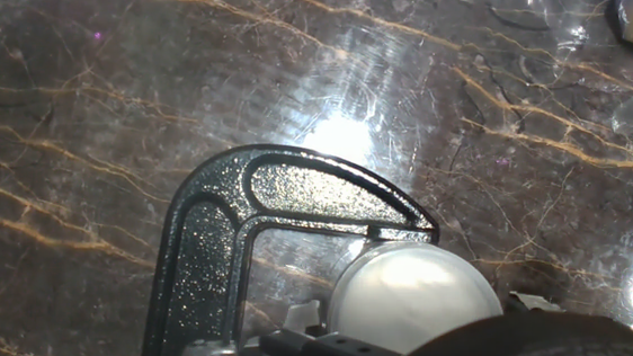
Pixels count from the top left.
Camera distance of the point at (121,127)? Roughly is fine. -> Estimated at 28 cm.
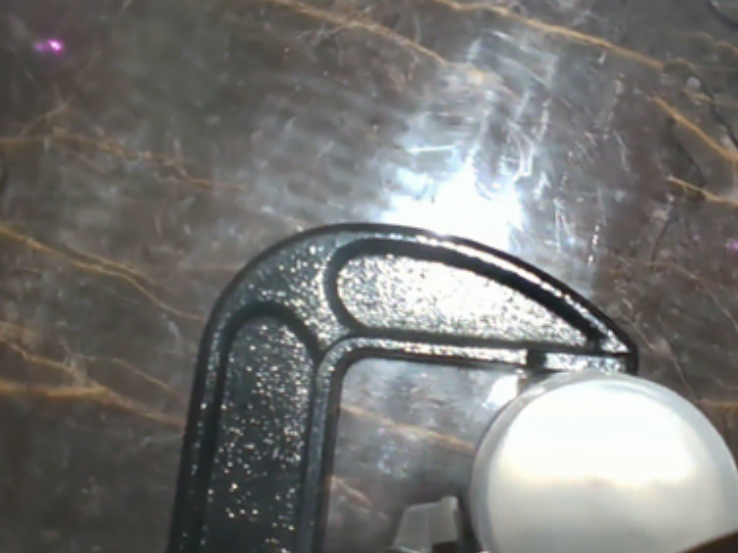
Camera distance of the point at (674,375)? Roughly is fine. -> Estimated at 29 cm.
